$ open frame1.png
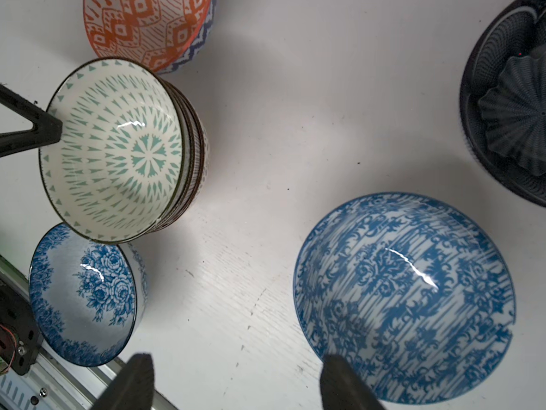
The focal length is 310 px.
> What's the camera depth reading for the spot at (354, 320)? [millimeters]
240mm
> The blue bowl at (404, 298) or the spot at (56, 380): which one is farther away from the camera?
the spot at (56, 380)
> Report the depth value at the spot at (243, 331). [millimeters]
277mm
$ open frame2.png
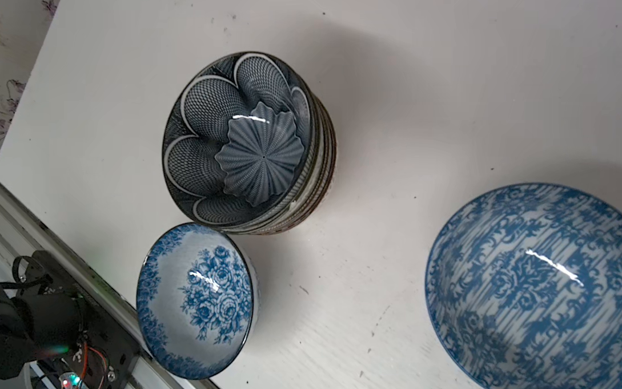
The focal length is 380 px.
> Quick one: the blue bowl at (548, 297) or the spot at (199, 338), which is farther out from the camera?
the spot at (199, 338)
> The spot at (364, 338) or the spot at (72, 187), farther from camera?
the spot at (72, 187)
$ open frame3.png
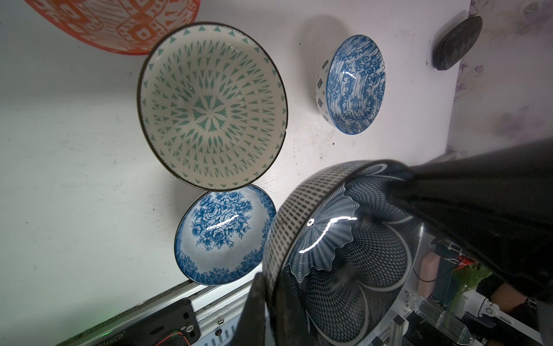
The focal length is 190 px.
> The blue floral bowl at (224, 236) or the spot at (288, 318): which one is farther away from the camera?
the blue floral bowl at (224, 236)
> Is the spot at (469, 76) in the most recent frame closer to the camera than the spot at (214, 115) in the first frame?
no
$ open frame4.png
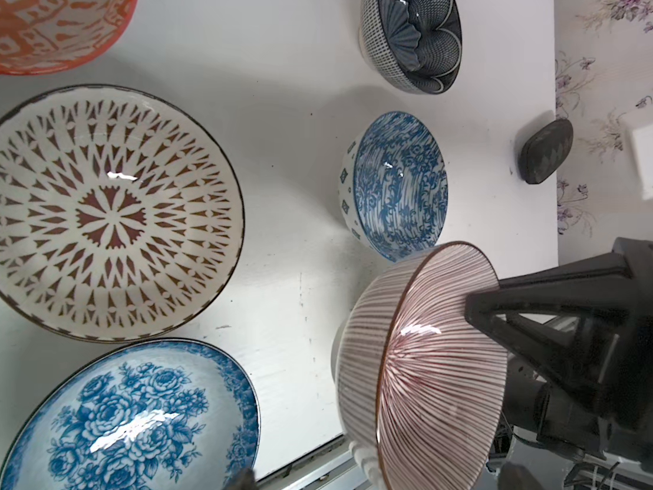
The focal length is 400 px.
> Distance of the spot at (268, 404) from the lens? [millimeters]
318mm
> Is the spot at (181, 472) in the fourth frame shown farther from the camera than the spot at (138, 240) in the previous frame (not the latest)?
yes
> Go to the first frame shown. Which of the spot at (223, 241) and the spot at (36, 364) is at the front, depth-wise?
the spot at (223, 241)
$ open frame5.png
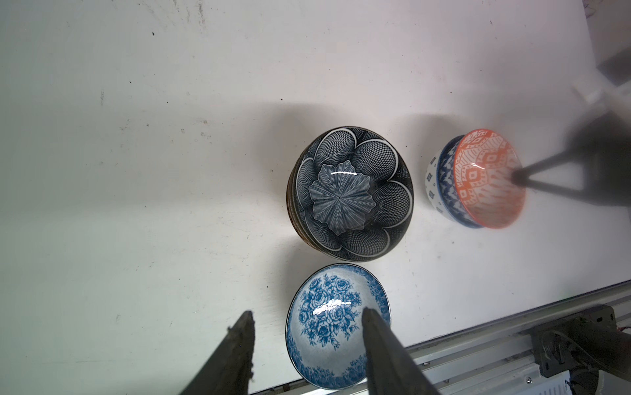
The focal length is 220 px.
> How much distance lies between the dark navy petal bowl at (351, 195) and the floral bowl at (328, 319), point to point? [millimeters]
151mm
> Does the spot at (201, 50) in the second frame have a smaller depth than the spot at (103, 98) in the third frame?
no
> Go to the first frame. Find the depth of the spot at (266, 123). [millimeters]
264mm
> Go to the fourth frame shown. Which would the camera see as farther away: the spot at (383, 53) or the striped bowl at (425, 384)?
the spot at (383, 53)
